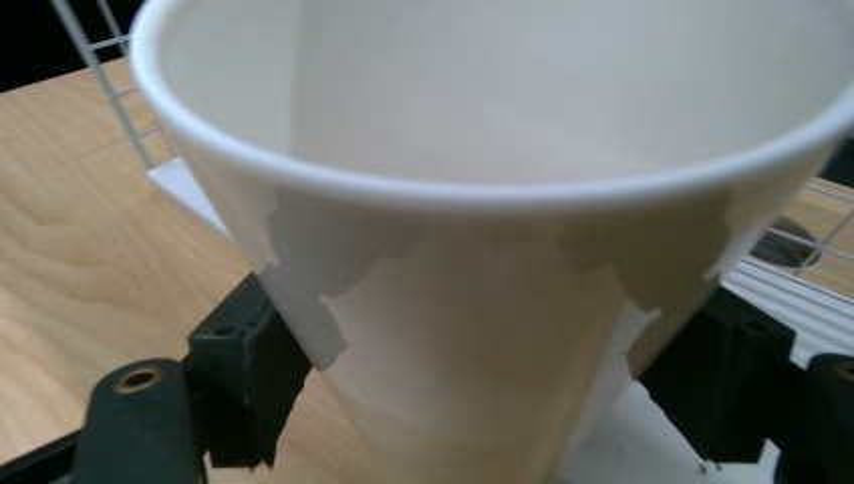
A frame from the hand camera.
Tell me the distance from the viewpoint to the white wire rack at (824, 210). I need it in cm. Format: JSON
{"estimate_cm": 26.8}
